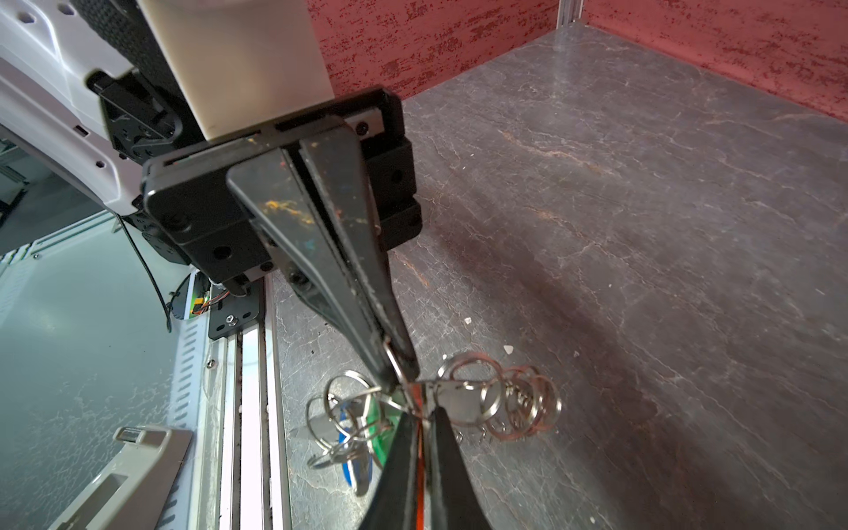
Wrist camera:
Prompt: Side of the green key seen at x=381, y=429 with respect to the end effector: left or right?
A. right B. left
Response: B

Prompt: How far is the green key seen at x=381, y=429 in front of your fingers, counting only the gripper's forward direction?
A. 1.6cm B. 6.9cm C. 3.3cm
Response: B

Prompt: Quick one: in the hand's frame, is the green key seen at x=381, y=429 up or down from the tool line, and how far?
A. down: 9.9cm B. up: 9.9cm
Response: A

